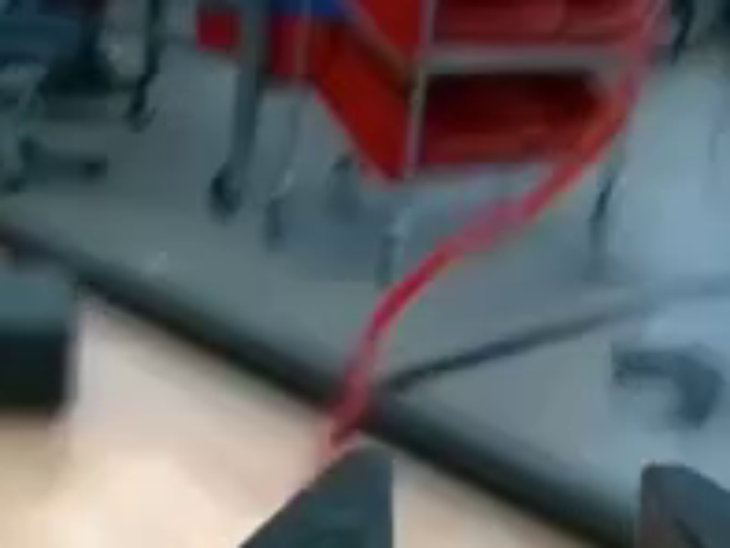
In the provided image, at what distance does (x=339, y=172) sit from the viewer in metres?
3.581

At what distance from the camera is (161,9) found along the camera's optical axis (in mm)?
4032

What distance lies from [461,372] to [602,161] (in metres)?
1.645

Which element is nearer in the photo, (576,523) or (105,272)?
(576,523)

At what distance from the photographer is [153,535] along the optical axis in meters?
0.404

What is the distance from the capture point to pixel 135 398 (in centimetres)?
50.5

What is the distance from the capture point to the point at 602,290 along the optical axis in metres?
3.337

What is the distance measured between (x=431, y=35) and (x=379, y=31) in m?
0.147

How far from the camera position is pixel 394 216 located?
10.850 feet

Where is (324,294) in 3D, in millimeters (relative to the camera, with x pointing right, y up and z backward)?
(-99, -53, -3021)

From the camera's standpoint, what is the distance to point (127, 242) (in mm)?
3214

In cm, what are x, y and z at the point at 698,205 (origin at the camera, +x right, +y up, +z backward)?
(120.7, 24.5, -430.0)

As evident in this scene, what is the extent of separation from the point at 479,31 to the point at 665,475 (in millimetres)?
3223

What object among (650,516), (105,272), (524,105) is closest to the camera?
(650,516)

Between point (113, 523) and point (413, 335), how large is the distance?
2.419m

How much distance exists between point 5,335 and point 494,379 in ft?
7.251

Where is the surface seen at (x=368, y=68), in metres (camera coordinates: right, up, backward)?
(0.013, 0.555, -3.274)

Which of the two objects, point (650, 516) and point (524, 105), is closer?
point (650, 516)

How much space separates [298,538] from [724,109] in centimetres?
514.9

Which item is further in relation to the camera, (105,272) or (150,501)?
(105,272)

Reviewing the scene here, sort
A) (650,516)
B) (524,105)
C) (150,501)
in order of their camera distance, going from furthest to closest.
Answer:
(524,105) → (150,501) → (650,516)

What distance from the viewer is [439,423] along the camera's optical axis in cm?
47.1

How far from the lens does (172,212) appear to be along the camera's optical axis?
3526 millimetres
